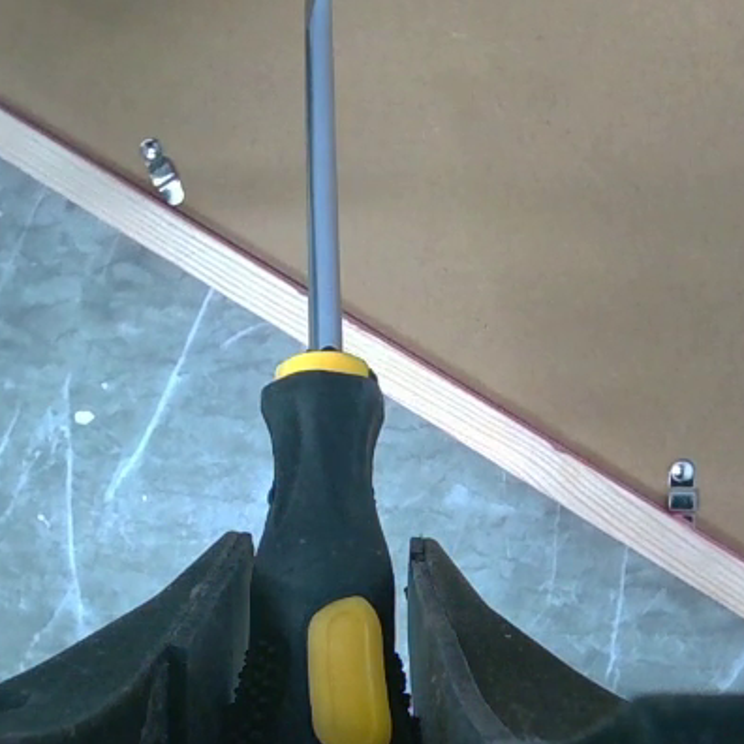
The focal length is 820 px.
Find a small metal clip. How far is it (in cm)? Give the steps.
Pixel: (162, 170)
Edges: (147, 139), (176, 206)
Apparent size = √((176 - 147)² + (206 - 139)²) = 73 px
True size ≈ 2.5 cm
Depth = focal length · true size / apparent size = 820 · 2.5 / 73 = 28.1 cm
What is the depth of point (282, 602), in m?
0.110
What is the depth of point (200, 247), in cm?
27.5
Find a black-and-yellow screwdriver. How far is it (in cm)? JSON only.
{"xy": [327, 605], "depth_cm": 10.6}
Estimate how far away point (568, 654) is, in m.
0.276
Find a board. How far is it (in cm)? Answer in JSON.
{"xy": [743, 226], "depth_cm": 23.4}
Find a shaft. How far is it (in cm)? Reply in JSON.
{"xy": [316, 55], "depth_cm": 17.7}
